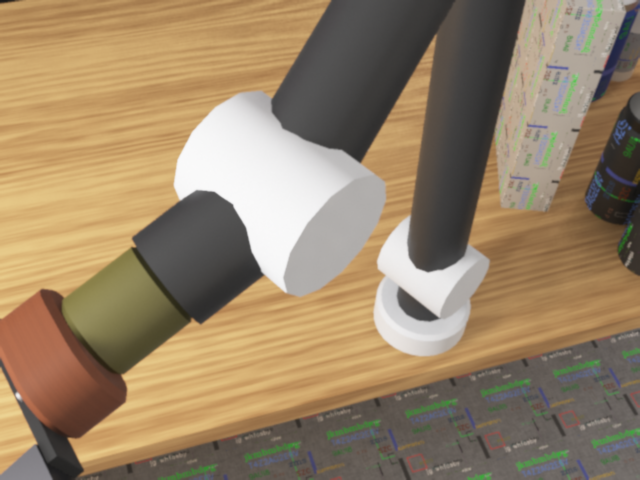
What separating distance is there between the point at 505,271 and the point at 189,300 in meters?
0.599

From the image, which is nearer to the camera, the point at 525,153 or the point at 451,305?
the point at 451,305

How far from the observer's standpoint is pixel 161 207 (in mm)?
985

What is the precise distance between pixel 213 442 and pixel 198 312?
1.208 m

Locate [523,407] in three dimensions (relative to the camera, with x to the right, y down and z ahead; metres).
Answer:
(0.373, 0.307, 1.664)

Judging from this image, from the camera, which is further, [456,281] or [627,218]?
[627,218]

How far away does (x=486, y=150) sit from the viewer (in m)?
0.688

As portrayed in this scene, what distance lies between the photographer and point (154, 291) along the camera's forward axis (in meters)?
0.416

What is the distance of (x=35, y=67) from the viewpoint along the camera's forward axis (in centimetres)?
111.4

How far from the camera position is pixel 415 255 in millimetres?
803

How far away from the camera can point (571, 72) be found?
86.0 centimetres

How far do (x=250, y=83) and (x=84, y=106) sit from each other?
0.660 ft

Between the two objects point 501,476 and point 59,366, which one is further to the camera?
point 501,476

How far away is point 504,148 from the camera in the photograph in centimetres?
102.4

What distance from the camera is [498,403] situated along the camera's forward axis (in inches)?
65.58

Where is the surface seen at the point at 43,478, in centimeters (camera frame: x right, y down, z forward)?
(-11.9, 10.2, 39.0)

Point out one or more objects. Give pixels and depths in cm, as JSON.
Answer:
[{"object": "box", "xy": [550, 93], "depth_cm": 88.2}]

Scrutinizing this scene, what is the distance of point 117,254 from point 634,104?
54.9 centimetres
